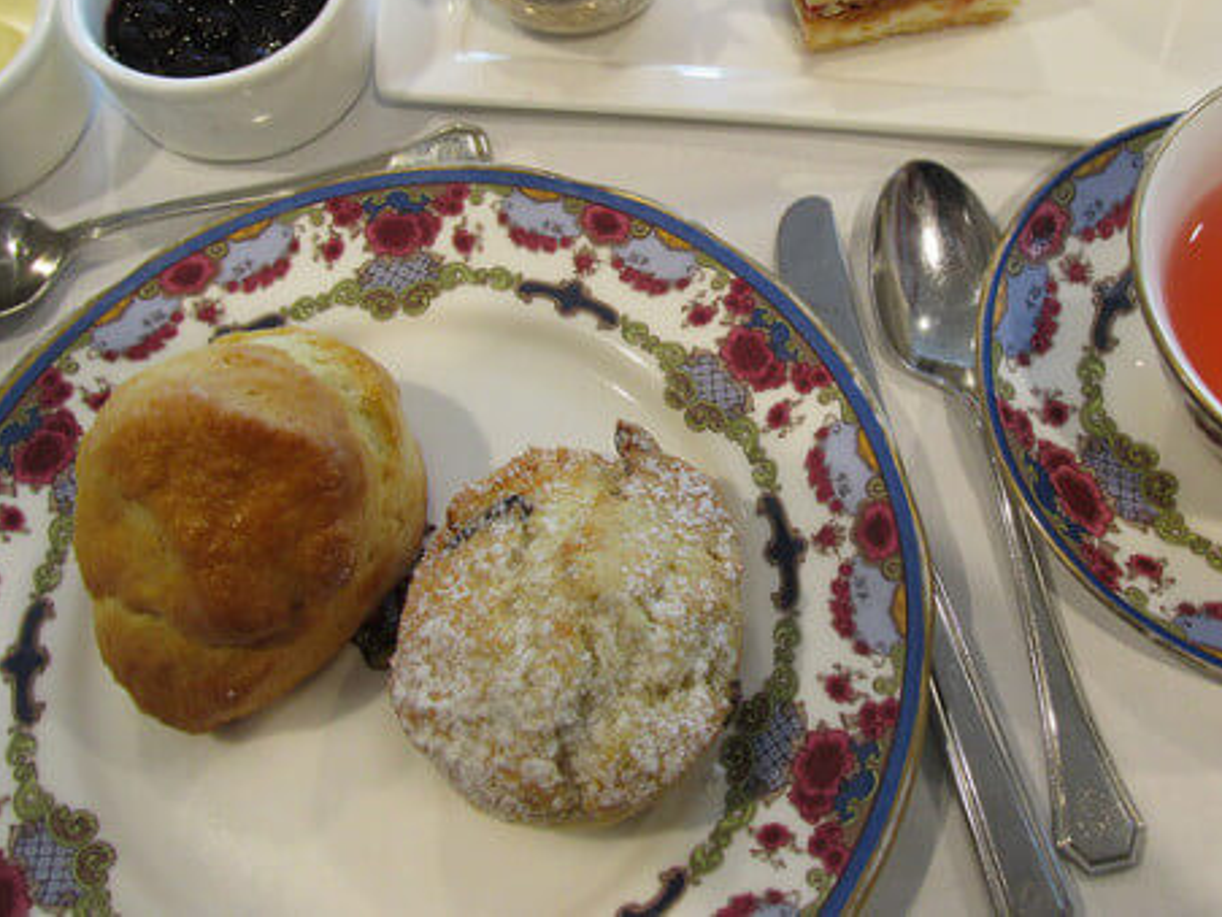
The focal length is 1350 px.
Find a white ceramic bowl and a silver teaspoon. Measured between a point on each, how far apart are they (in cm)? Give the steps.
White ceramic bowl: at (247, 90), depth ≈ 30.3 cm
Silver teaspoon: at (939, 350), depth ≈ 29.2 cm
Gap across the image ≈ 16.4 cm
Depth gap = 30.3 - 29.2 = 1.1 cm
Total distance = √(gap across the image² + depth gap²) = √(16.4² + 1.1²) = 16.4 cm
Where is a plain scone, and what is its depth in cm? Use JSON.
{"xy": [574, 634], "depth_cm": 23.8}
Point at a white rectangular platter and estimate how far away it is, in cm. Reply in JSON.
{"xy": [1025, 74], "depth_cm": 33.9}
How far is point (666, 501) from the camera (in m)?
0.254
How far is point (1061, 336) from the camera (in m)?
0.278
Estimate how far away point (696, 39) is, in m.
0.344
